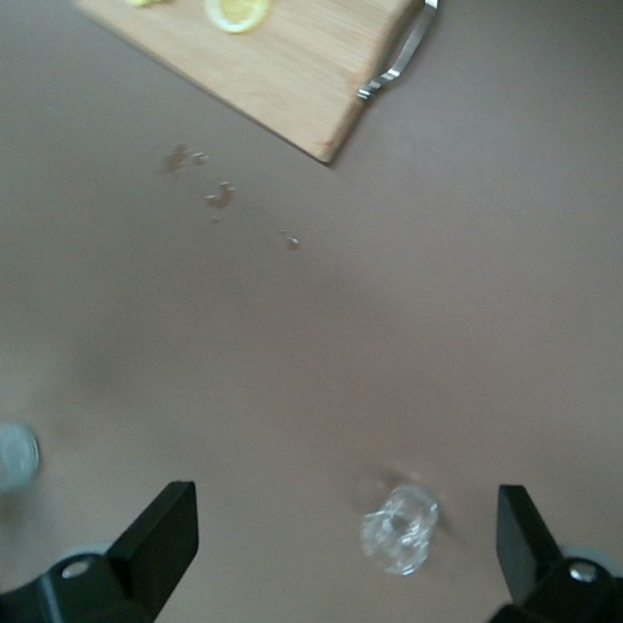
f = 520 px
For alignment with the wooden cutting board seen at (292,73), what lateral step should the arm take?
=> Left: 6.6 cm.
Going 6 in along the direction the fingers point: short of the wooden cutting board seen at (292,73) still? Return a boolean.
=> True
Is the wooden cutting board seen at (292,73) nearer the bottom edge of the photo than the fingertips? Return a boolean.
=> False.
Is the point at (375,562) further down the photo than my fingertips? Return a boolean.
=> True.
